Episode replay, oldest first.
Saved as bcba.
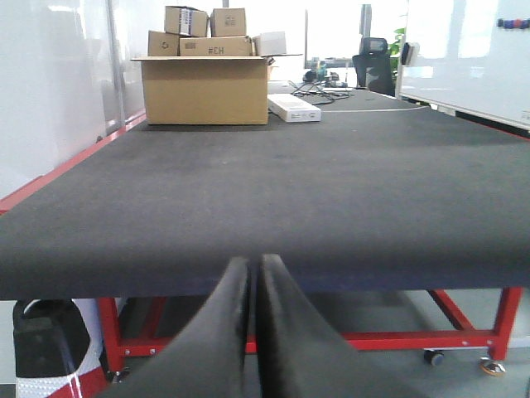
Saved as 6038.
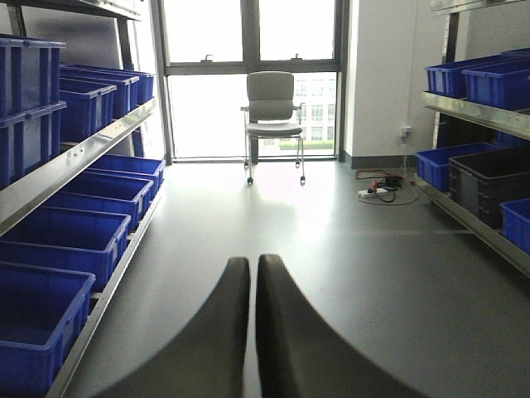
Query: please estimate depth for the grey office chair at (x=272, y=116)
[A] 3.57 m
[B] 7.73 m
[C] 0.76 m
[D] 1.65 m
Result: A
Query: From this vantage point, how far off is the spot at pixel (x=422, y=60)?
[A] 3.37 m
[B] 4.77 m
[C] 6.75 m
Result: A
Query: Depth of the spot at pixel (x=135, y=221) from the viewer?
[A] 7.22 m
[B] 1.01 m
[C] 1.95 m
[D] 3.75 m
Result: C
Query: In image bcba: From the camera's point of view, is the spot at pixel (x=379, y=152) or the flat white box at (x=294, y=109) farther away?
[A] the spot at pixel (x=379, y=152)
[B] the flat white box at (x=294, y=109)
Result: B
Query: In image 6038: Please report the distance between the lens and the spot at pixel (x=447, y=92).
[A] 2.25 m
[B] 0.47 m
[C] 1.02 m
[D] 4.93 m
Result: A
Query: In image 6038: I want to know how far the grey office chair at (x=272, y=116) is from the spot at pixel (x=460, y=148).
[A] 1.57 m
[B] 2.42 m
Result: A
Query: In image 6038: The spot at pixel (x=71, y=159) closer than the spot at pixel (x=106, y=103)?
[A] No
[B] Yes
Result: B
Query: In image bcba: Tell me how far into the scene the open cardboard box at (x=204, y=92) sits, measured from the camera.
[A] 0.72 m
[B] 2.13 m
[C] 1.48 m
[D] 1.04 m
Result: C
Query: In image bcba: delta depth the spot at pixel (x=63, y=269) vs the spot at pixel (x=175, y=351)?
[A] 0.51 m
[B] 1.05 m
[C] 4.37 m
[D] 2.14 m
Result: A
